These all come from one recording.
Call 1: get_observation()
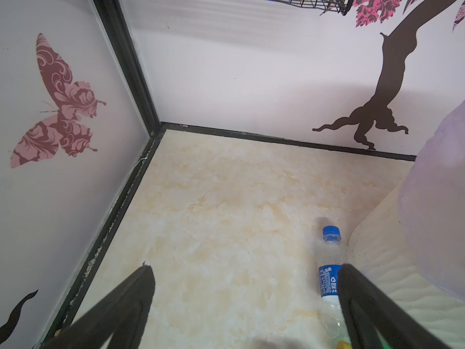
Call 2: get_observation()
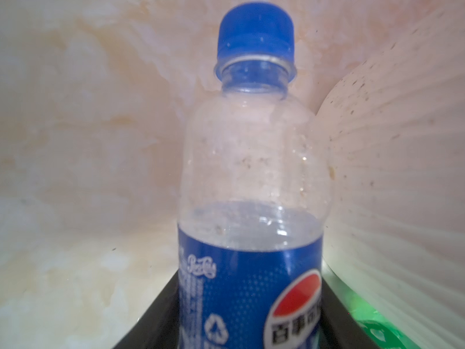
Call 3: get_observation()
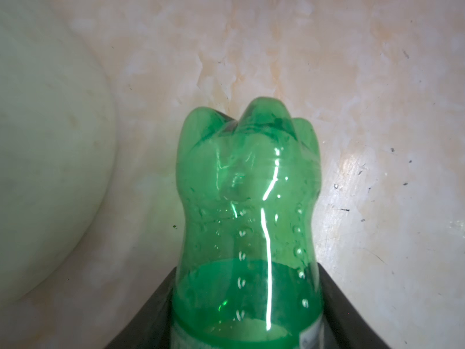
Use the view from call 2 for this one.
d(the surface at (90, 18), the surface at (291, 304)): 18.3 cm
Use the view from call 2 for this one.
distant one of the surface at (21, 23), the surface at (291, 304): The surface at (21, 23)
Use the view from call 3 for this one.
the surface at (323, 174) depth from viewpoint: 14.4 cm
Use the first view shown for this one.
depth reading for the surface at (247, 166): 48.5 cm
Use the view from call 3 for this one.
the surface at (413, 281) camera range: 13.6 cm
